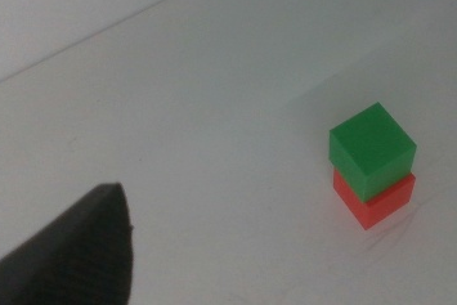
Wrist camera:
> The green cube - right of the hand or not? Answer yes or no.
yes
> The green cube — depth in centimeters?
45.0 centimeters
